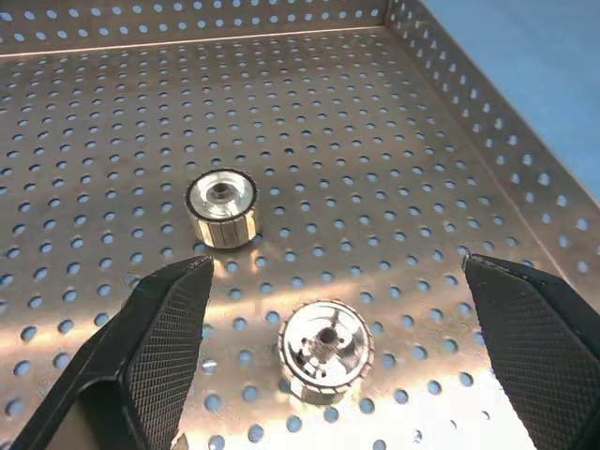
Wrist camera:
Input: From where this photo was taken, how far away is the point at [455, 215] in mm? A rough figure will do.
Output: 229mm.
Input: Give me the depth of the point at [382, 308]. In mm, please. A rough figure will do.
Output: 190mm.
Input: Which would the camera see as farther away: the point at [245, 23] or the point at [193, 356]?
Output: The point at [245, 23].
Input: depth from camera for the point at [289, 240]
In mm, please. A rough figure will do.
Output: 212mm.
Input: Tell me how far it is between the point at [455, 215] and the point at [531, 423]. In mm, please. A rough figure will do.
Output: 170mm.
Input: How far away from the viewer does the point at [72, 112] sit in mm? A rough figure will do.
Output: 270mm.
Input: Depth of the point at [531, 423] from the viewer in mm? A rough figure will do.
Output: 74mm.
